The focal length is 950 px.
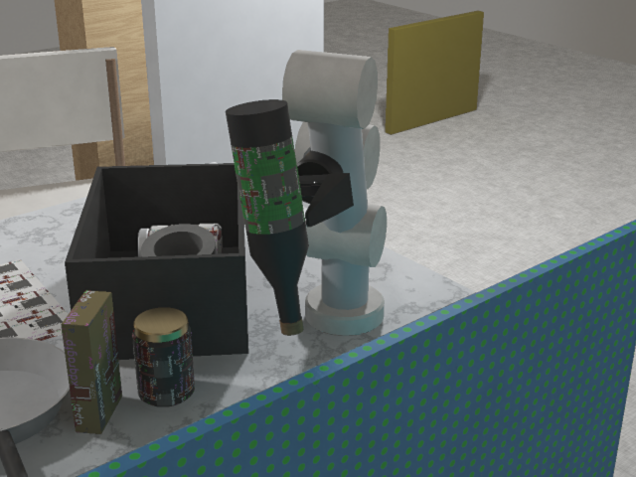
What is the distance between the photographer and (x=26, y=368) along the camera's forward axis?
4.681 feet

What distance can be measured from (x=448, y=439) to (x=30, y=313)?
2.526 ft

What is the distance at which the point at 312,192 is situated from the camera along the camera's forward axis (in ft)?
4.304

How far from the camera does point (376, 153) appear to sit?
1488 millimetres

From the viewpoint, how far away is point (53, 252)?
5.876ft

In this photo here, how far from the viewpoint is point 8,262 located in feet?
5.755

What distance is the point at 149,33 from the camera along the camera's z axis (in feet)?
9.110

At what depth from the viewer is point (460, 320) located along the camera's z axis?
110.7cm

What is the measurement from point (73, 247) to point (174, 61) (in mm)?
1490

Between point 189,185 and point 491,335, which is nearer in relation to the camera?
point 491,335

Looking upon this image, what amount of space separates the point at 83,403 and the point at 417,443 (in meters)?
0.455

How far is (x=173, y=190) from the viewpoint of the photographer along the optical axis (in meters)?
1.746

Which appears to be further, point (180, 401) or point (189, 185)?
point (189, 185)

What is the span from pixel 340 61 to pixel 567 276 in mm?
420

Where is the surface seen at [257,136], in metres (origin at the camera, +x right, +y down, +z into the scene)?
(-0.071, -0.120, 1.124)

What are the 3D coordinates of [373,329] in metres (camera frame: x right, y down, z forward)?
(0.090, 0.148, 1.540)

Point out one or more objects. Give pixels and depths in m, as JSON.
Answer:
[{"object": "box", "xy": [92, 361], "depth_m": 1.245}, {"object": "jar", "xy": [163, 357], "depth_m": 1.309}]

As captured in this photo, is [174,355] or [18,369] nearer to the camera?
[174,355]
